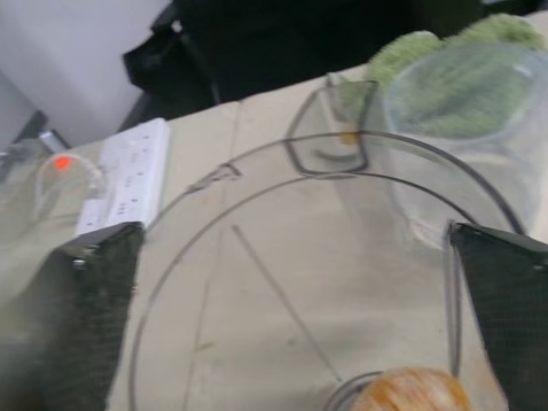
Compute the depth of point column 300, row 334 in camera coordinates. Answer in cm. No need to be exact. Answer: 31 centimetres
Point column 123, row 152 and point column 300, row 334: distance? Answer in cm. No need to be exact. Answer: 32 centimetres
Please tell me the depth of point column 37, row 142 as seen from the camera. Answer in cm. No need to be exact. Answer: 57 centimetres
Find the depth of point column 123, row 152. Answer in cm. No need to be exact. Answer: 52 centimetres
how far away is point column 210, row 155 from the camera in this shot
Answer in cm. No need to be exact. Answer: 48 centimetres
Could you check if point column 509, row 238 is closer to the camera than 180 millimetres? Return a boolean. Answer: true
